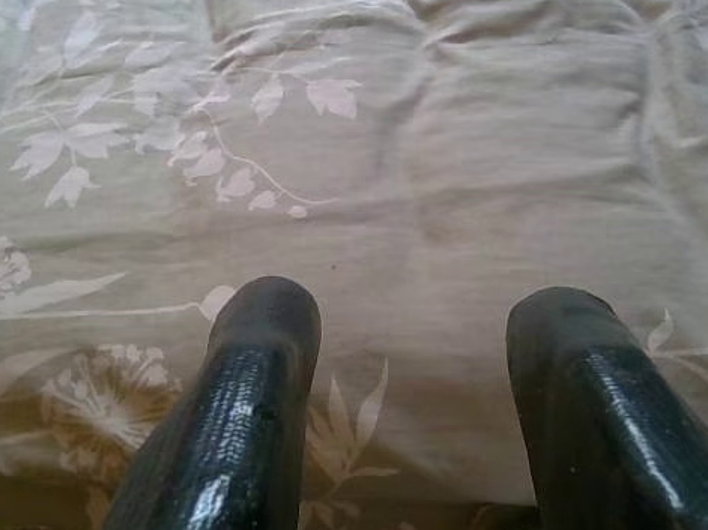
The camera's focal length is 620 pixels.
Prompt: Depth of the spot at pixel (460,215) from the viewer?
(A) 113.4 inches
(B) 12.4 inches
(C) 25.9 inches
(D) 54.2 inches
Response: B

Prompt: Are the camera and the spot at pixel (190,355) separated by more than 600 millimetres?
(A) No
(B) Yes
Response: A

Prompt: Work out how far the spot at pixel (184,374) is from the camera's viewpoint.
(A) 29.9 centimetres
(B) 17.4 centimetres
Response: A

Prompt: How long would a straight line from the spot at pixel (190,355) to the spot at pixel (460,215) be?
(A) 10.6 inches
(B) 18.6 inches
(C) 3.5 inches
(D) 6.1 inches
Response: D

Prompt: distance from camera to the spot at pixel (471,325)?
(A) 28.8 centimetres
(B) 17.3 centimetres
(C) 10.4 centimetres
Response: A

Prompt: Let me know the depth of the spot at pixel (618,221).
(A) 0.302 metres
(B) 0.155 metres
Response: A

